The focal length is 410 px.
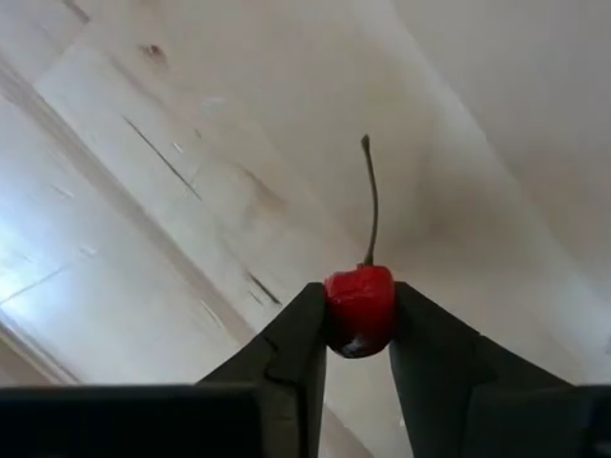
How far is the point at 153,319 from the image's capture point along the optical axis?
0.14 metres

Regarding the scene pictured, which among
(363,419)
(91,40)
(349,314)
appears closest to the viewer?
(349,314)

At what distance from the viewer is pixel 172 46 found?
0.366 ft

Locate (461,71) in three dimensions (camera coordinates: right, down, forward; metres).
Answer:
(0.040, -0.040, 0.102)

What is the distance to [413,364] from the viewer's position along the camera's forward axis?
7.9cm

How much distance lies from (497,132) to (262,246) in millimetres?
73

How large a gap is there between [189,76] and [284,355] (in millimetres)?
82

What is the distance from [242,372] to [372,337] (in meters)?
0.04

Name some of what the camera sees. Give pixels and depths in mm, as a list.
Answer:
- red cherry [360, 309]: 92 mm

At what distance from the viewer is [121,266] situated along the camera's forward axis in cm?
13.5

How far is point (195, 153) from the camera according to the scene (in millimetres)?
120

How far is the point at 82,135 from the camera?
123 millimetres

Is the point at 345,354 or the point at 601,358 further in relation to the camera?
the point at 601,358

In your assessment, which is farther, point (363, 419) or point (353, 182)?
point (363, 419)

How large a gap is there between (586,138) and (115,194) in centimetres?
13.3

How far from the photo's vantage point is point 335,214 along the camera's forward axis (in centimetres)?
11.9

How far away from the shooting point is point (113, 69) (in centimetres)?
11.6

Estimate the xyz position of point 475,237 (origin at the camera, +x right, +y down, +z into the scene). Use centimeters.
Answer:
(4.8, 0.2, 11.5)
